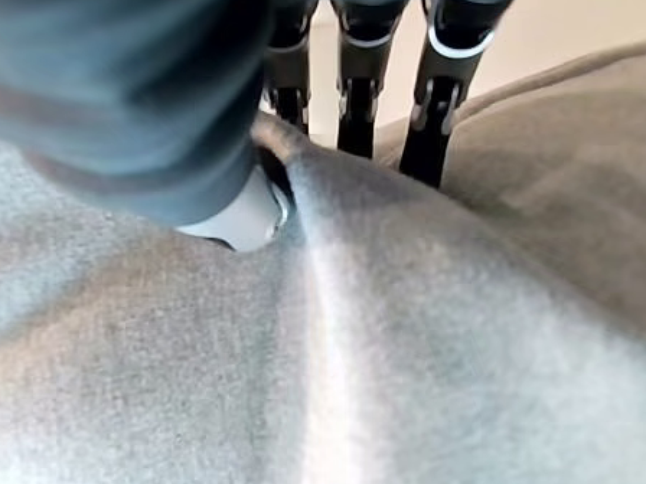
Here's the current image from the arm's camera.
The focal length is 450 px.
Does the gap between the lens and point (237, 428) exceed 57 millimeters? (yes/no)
Yes
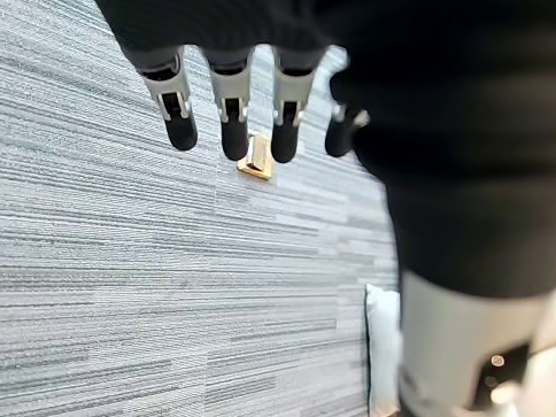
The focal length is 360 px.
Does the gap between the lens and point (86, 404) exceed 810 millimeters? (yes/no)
No
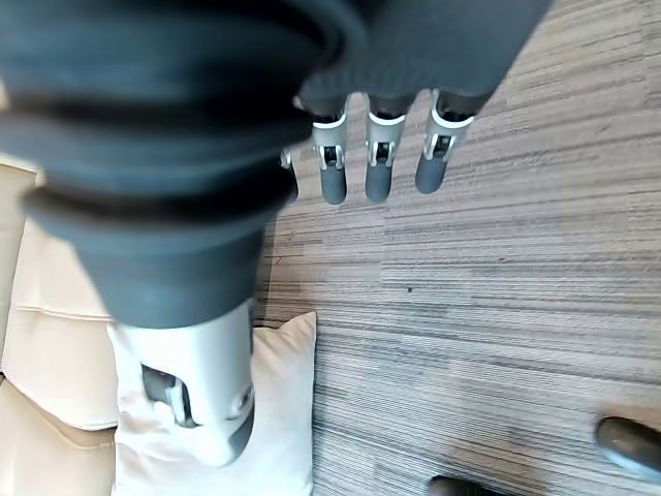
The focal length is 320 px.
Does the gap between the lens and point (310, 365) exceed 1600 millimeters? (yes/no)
No
